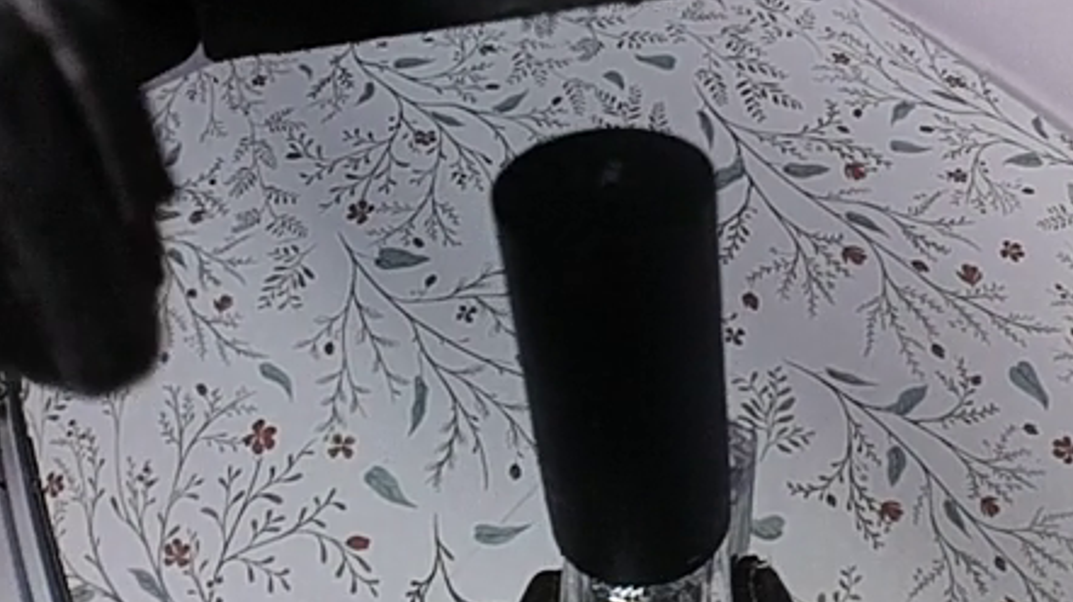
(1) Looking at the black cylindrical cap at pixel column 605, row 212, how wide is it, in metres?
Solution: 0.013 m or so.
